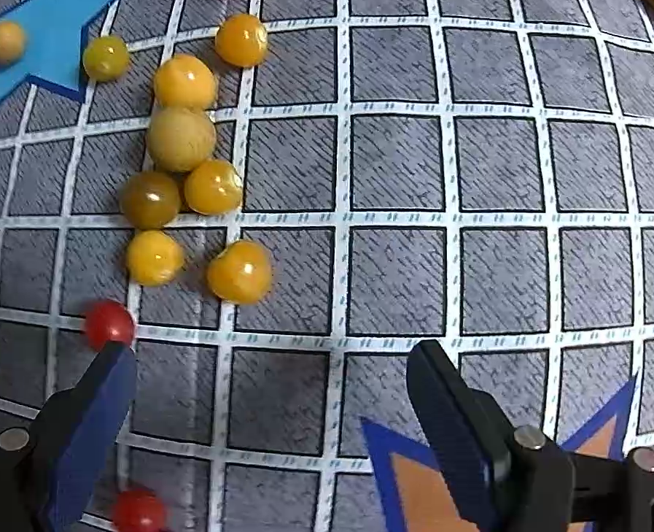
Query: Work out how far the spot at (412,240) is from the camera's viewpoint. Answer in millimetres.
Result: about 153mm
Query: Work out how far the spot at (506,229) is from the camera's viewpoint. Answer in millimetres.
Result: about 151mm
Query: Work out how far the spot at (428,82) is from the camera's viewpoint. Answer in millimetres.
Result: about 161mm
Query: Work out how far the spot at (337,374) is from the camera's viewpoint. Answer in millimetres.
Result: about 150mm
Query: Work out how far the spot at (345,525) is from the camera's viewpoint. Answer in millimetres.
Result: about 141mm
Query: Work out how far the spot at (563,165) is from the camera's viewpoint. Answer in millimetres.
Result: about 152mm
